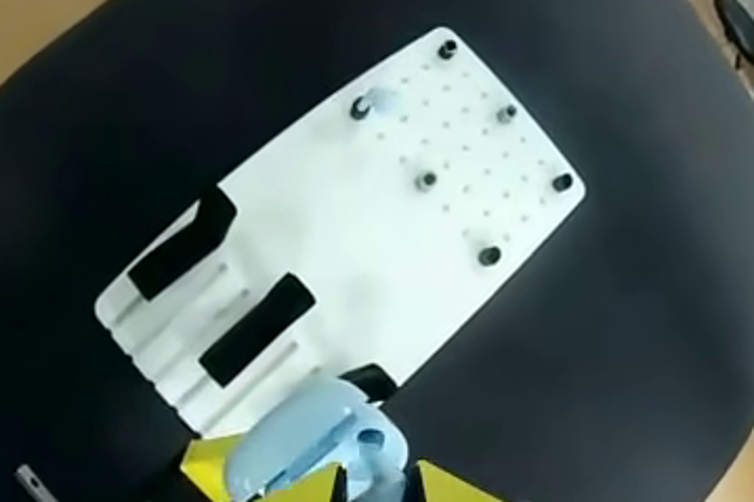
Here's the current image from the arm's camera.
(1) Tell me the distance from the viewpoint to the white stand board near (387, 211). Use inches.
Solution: 10.2in.
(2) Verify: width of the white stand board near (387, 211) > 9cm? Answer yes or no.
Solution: Yes
